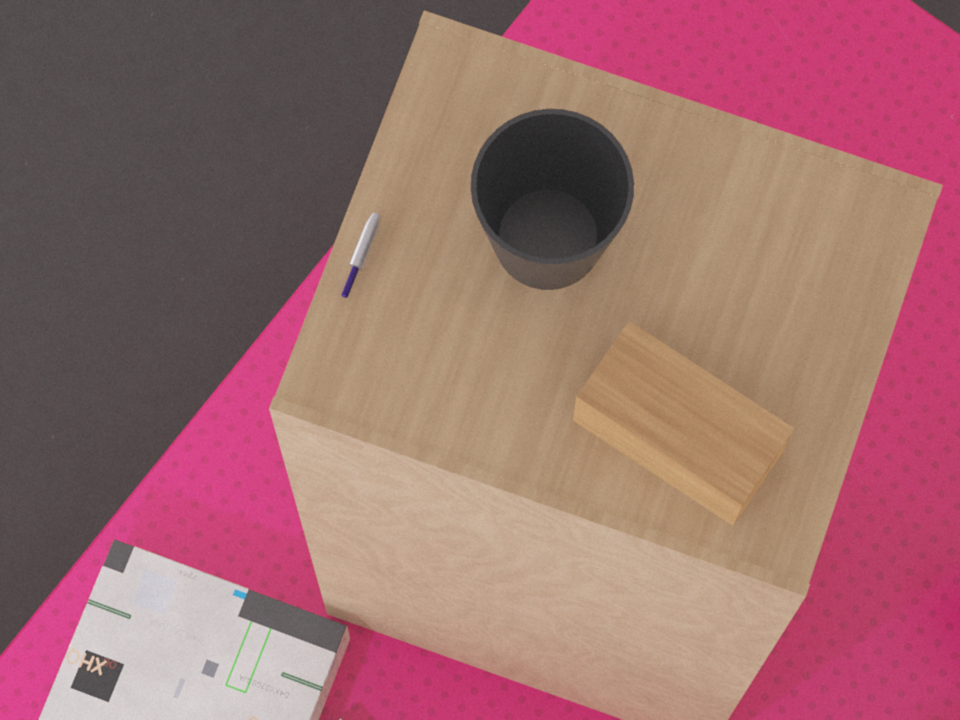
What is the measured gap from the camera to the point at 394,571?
1.891 metres

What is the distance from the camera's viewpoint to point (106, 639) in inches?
82.90

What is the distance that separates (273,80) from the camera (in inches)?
117.77

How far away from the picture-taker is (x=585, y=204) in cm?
157.2

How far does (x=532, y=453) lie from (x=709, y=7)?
0.842m

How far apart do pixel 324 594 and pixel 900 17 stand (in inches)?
26.31

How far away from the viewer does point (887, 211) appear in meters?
1.578

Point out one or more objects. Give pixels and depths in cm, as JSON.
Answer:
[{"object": "cup", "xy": [551, 195], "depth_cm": 157.5}, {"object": "block", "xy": [681, 423], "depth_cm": 149.3}]

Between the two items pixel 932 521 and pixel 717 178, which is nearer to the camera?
pixel 717 178

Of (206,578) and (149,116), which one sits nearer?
(206,578)

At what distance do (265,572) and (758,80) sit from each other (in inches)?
21.83

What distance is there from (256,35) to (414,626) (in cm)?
108.4

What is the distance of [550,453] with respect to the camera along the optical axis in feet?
5.058

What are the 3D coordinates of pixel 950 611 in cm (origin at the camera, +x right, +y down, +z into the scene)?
(35.7, 19.1, 217.3)

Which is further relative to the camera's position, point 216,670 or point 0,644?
point 0,644

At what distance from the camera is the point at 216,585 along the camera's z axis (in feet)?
6.943

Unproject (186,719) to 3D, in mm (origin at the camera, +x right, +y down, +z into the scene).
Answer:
(-214, 263, 2091)

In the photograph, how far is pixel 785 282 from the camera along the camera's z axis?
5.141 feet
